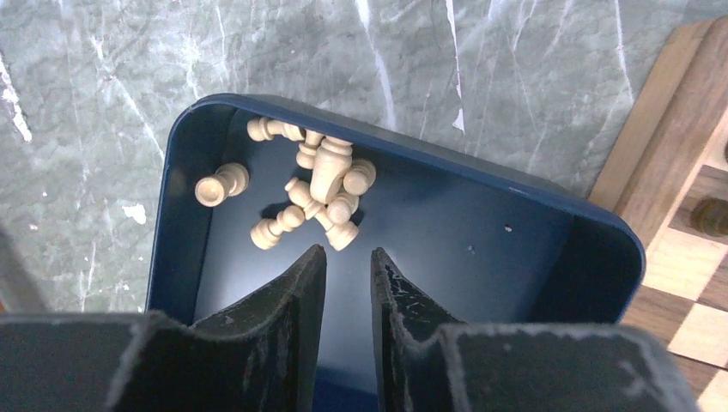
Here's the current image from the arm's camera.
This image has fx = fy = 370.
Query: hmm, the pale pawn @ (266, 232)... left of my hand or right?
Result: From what I can see, left.
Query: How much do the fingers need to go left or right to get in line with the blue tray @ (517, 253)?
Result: Should be 8.8 centimetres to the right.
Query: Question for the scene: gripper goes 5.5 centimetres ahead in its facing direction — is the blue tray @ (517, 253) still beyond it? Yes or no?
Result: no
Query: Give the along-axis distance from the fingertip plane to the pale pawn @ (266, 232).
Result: 2.7 centimetres forward.
